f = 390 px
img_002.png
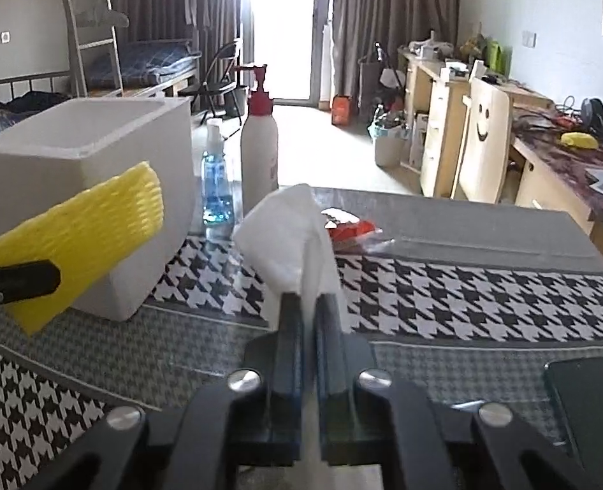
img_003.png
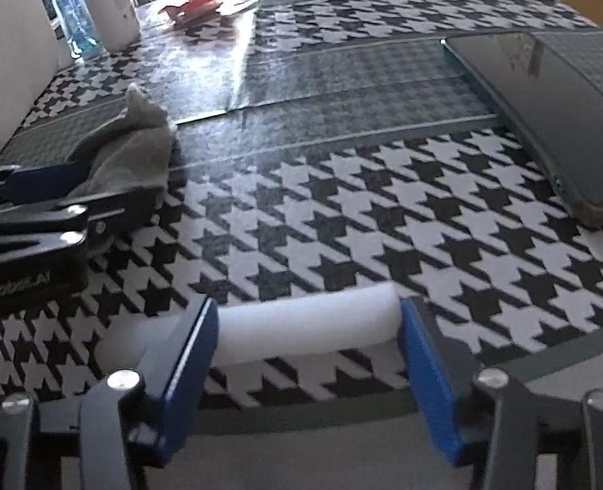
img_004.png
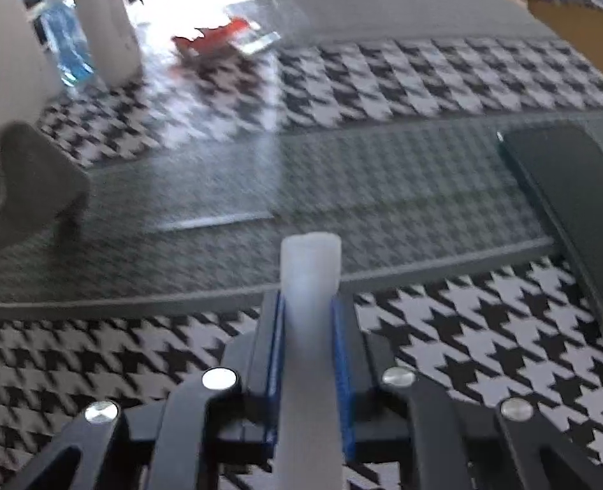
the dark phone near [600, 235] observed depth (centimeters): 16
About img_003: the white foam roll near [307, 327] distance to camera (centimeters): 12
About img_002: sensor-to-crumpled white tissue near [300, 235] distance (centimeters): 13
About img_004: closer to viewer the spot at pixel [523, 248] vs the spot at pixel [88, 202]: spot at pixel [523, 248]
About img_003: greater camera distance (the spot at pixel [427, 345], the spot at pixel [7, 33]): spot at pixel [7, 33]
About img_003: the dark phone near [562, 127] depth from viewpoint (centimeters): 15
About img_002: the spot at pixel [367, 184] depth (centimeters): 237
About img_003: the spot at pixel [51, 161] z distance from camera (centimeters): 23
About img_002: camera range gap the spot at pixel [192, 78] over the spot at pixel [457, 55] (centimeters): 89
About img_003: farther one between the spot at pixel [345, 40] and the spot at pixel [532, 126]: spot at pixel [345, 40]
